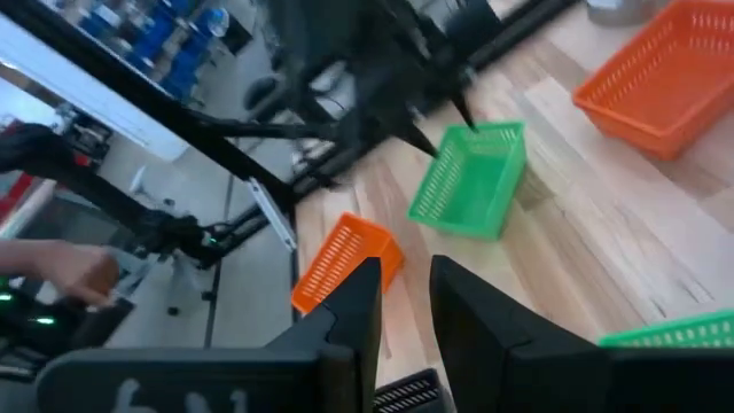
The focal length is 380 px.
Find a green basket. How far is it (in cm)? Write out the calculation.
Pixel: (462, 199)
Endpoints: (450, 232), (490, 122)
Apparent size = sqrt((490 - 450)^2 + (232 - 122)^2) = 117 px
Real size ≈ 15.4 cm
Distance = focal length * real size / apparent size = 380 * 15.4 / 117 = 50.0 cm
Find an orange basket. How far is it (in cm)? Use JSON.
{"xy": [656, 96], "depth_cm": 41.5}
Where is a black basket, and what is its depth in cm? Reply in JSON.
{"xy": [411, 395], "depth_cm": 39.2}
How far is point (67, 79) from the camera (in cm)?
318.9
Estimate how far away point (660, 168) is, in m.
0.384
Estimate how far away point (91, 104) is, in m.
3.368
